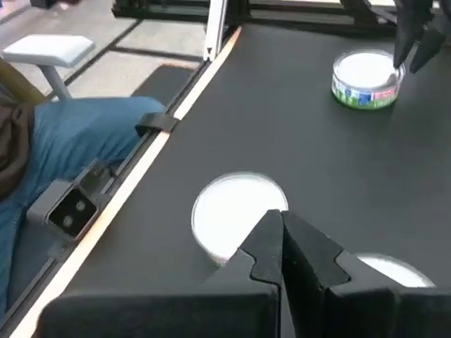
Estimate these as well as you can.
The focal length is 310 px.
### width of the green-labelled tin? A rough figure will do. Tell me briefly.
3 in

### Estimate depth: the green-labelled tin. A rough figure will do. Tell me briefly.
Estimated at 14 in.

